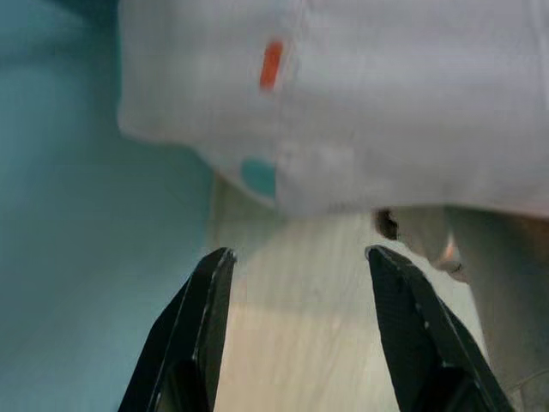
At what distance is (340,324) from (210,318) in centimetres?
68.2

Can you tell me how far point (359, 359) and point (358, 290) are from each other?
0.15 m

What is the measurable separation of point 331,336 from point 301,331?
0.204 ft

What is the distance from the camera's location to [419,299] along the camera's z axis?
0.08 metres

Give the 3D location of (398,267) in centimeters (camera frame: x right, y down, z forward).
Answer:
(3.2, 1.6, 9.1)

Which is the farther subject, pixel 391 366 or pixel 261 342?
pixel 261 342

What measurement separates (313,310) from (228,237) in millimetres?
228

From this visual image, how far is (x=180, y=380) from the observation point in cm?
6.7

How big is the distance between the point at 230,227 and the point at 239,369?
1.046 ft

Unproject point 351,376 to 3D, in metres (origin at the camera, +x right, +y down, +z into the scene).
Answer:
(0.155, 0.359, 0.724)

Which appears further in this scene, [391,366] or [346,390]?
[346,390]

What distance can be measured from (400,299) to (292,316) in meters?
0.67

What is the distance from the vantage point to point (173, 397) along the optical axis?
6.6 centimetres

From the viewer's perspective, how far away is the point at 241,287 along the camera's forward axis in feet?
2.38

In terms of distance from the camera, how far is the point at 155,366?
0.07 m

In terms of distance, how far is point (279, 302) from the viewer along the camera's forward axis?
719 mm

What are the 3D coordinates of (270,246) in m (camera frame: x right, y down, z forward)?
(-0.013, 0.085, 0.699)

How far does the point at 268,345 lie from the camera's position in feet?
2.43

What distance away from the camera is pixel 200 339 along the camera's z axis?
0.235 feet

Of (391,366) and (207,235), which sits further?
(207,235)

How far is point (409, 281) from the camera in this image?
84 mm
